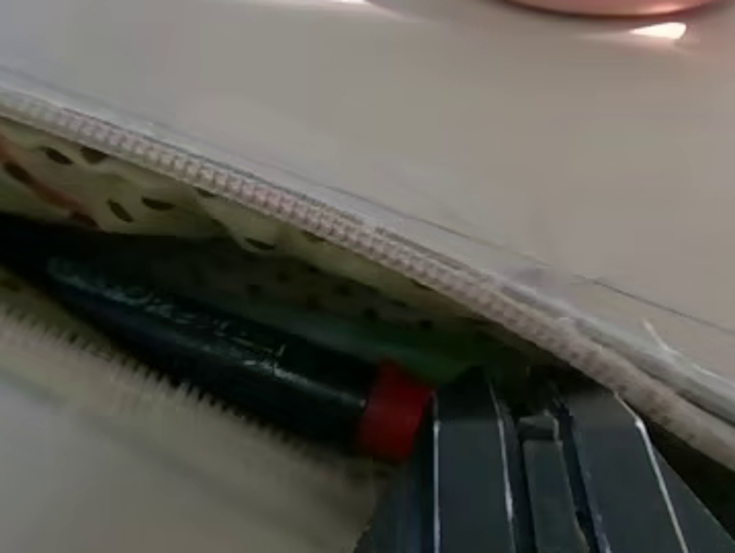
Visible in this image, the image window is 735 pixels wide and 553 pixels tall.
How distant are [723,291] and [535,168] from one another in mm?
84

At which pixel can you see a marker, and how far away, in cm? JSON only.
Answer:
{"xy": [224, 355], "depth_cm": 11.6}

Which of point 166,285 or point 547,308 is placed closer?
point 547,308

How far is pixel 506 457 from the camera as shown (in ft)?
0.225

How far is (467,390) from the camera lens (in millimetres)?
79

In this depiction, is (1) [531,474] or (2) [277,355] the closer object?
(1) [531,474]

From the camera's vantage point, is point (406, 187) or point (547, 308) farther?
point (406, 187)

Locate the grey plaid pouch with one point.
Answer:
[175, 218]

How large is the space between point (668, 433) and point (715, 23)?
0.343 meters

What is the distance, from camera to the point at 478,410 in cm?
7.5

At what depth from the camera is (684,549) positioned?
0.059m

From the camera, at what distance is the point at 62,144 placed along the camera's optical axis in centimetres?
10.5

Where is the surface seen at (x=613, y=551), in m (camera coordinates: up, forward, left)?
(-0.021, 0.059, -0.019)

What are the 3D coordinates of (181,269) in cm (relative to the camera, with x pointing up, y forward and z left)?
(0.1, 12.5, 2.8)

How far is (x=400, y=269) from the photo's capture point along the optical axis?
92 mm

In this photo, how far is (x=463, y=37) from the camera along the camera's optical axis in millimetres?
370

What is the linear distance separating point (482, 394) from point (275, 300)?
1.91 inches

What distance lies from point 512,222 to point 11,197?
0.175 metres

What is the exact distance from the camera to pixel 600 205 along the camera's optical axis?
27.1 cm
